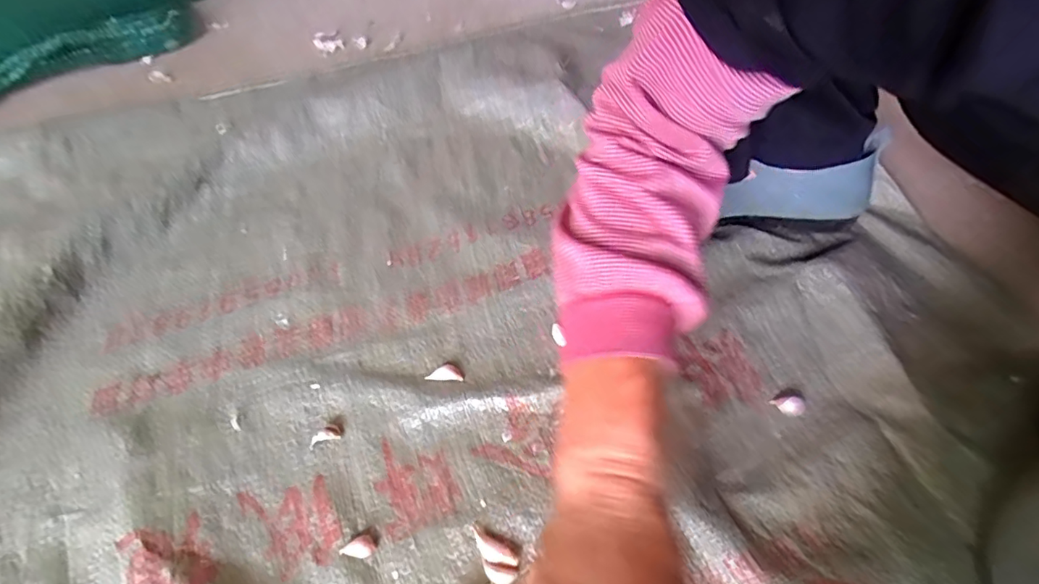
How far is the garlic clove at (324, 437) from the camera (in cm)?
38.8
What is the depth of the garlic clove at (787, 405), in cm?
39.0
